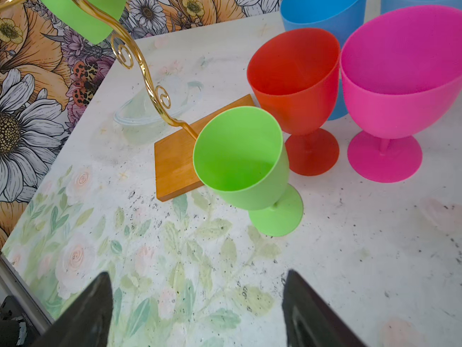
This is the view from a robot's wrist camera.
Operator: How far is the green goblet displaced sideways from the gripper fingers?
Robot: 0.053 m right, more or less.
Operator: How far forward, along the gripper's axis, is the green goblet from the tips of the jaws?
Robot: The green goblet: 0.177 m.
